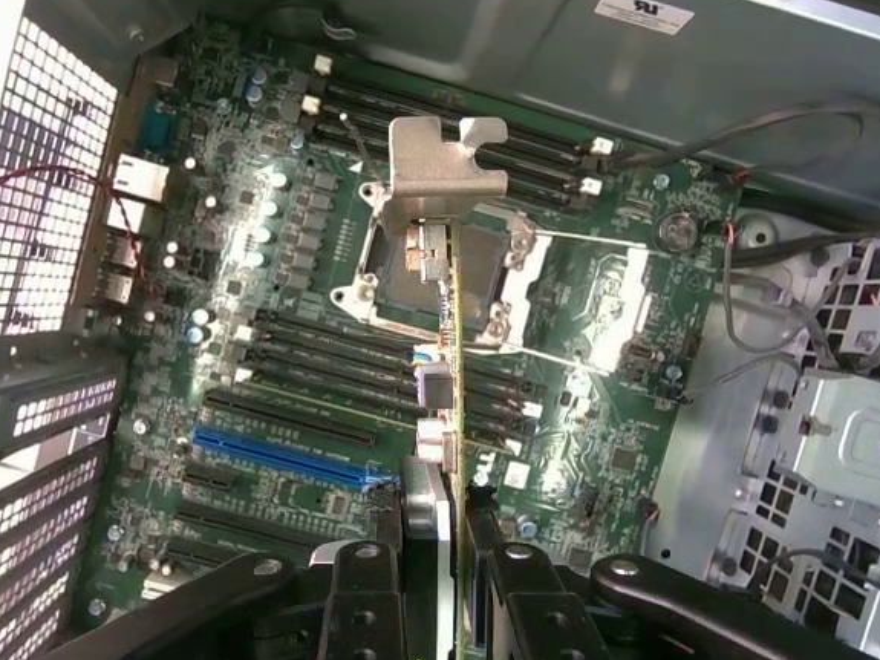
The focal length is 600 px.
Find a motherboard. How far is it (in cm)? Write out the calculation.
Location: (273, 326)
Edge pixels: (99, 311), (662, 455)
Size in pixels = √((662 - 99)² + (455 - 311)²) = 581 px
True size ≈ 30.1 cm
Depth = focal length × true size / size in pixels = 600 × 30.1 / 581 = 31.1 cm
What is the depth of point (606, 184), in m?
0.312
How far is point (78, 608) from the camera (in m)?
0.316
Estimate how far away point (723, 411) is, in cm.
33.3
